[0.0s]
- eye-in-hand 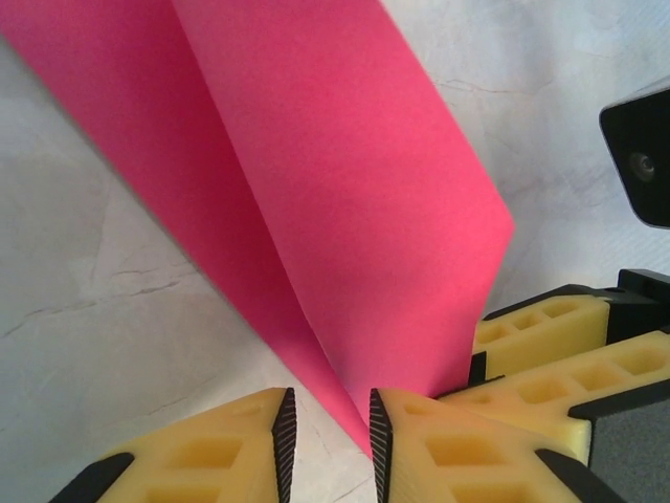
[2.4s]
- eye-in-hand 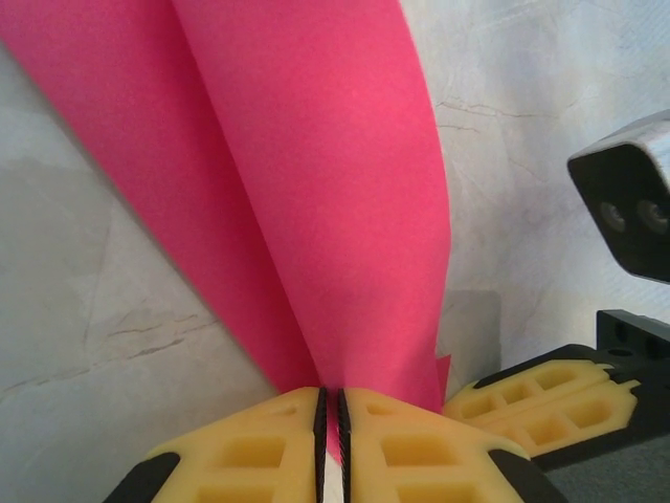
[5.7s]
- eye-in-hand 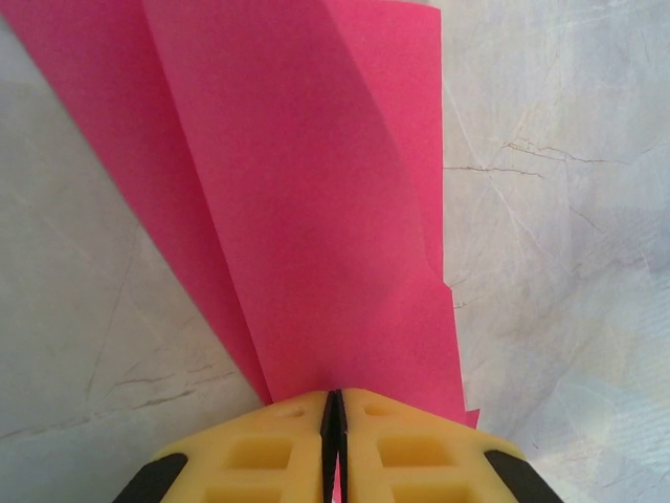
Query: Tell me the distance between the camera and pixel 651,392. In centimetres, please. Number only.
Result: 20.5
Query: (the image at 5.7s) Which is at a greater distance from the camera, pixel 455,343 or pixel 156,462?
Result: pixel 455,343
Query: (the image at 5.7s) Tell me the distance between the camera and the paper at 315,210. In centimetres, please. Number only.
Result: 8.0
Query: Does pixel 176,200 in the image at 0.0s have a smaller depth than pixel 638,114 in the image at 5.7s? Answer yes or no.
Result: Yes.
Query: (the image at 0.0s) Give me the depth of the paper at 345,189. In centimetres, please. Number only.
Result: 10.3
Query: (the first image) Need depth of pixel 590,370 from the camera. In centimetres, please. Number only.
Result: 10.2
